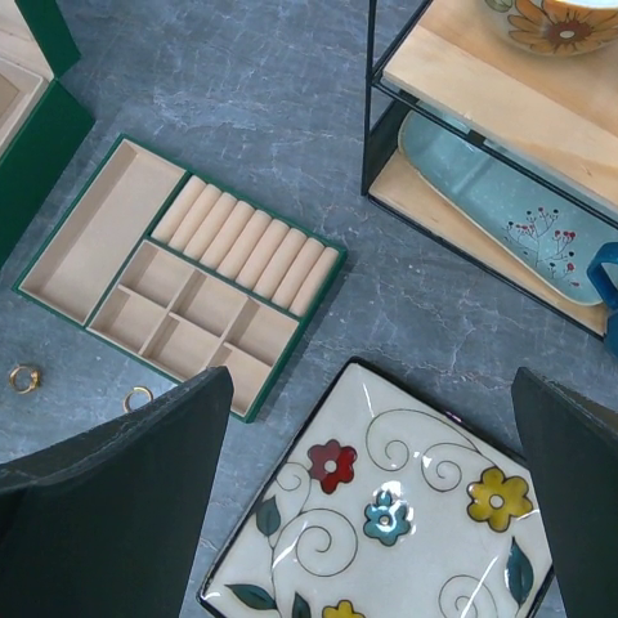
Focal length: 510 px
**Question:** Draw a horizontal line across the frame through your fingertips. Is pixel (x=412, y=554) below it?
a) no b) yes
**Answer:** b) yes

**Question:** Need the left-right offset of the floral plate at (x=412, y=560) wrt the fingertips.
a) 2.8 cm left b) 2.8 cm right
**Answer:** b) 2.8 cm right

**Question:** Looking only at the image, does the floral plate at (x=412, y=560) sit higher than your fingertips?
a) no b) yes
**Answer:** a) no

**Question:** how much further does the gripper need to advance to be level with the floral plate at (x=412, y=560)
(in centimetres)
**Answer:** 1.9 cm

